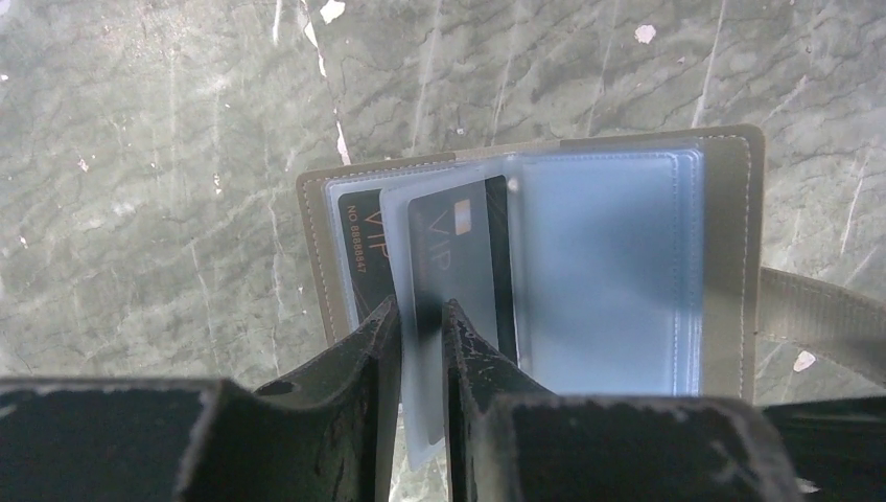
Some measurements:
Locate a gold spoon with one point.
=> Not in this picture.
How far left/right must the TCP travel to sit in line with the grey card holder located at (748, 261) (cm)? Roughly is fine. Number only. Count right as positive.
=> +9
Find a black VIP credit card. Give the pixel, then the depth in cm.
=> (465, 246), 15 centimetres
